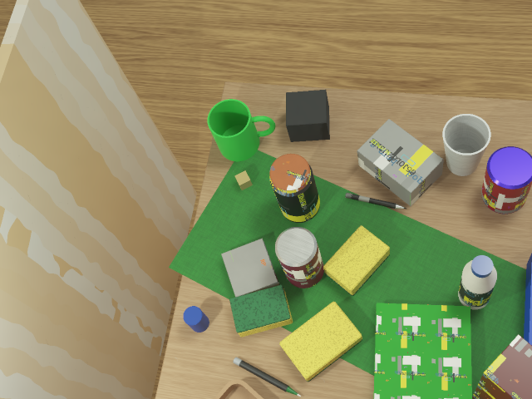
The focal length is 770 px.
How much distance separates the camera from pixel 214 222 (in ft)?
4.49

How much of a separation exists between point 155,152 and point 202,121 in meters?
0.43

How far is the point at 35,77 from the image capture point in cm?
121.6

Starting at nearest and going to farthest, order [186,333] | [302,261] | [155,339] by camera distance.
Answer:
1. [302,261]
2. [186,333]
3. [155,339]

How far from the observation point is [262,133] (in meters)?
1.39

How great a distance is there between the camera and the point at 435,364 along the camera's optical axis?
3.908 ft

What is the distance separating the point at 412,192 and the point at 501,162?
0.490 feet

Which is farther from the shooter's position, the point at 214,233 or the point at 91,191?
the point at 91,191

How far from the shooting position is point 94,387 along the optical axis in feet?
5.07

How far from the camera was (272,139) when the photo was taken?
1417 mm

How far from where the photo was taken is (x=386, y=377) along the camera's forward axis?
119.6cm

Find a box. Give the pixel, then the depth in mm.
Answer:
[307, 115], 1351 mm

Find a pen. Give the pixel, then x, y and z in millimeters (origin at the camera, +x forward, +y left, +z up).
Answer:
[264,376], at (1235, 2, -282)

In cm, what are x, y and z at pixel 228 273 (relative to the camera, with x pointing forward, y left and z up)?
(129.8, 6.4, -12.5)

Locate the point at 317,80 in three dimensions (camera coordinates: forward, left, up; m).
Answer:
(2.160, -0.143, 0.334)

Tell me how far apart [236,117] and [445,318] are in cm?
51.3

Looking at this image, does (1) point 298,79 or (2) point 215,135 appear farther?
(1) point 298,79

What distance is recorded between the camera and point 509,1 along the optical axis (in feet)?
7.08

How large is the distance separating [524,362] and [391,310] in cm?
27.7
